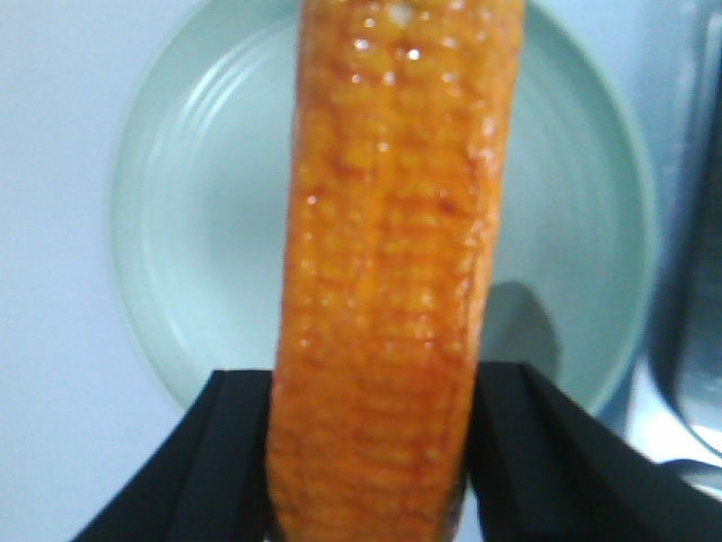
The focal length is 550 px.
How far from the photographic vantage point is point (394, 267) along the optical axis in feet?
0.265

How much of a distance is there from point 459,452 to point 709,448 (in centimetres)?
11.5

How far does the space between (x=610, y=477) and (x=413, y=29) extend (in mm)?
65

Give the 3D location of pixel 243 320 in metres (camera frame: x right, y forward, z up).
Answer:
(-0.047, 0.226, -0.025)

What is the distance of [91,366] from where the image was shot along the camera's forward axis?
0.256m

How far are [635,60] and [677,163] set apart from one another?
4.9 centimetres

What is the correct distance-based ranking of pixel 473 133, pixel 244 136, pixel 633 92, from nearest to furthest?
pixel 473 133 < pixel 633 92 < pixel 244 136

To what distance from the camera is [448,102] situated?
0.255 ft

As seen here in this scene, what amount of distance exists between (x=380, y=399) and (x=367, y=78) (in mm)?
46

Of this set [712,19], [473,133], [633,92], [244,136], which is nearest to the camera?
[473,133]

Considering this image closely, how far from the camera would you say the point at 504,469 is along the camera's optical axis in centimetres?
8.1

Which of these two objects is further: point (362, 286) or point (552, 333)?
point (552, 333)

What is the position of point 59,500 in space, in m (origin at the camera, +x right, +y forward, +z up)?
(-0.138, 0.260, -0.112)

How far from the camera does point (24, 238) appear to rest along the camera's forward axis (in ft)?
0.877

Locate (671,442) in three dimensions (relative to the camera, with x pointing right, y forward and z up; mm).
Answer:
(93, 166, -55)

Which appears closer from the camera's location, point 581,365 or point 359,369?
point 359,369

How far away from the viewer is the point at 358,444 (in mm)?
84

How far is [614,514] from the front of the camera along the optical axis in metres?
0.070

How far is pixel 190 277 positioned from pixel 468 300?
0.172 m

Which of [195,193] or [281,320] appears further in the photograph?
[195,193]

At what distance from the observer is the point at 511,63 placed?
0.268 ft

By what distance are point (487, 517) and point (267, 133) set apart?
17.3cm

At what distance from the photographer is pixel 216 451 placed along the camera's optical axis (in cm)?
8.2
